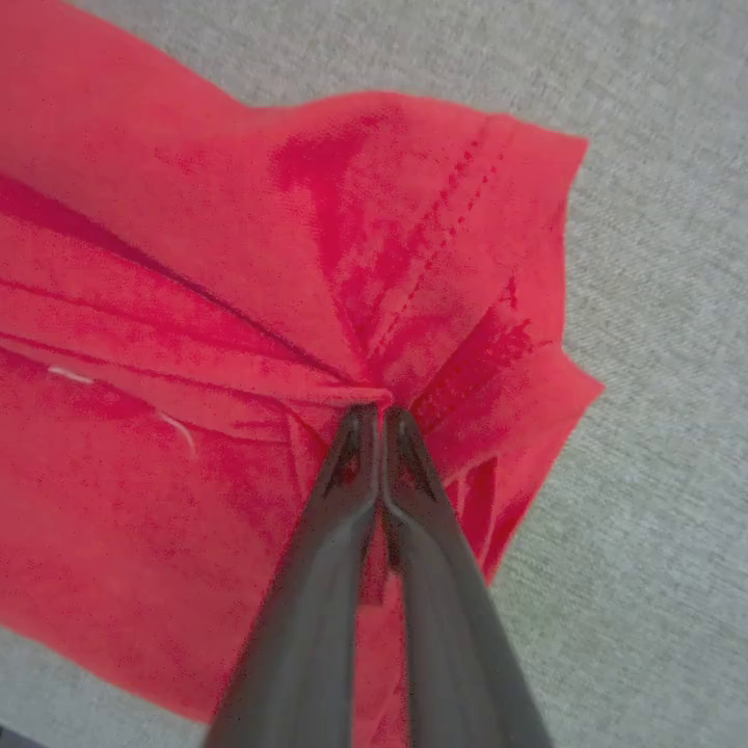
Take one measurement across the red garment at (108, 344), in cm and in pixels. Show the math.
Real size: about 12.4 cm
Edges: (33, 637), (180, 65)
Size in the image = sqrt((180 - 33)^2 + (637 - 65)^2) = 591 px
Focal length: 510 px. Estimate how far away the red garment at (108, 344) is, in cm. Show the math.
Depth = focal length * real size / size in the image = 510 * 12.4 / 591 = 10.7 cm
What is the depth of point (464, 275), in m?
0.095
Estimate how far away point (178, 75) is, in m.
0.101
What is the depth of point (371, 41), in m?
0.106
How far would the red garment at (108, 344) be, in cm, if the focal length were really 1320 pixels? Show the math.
Depth = focal length * real size / size in the image = 1320 * 12.4 / 591 = 27.7 cm
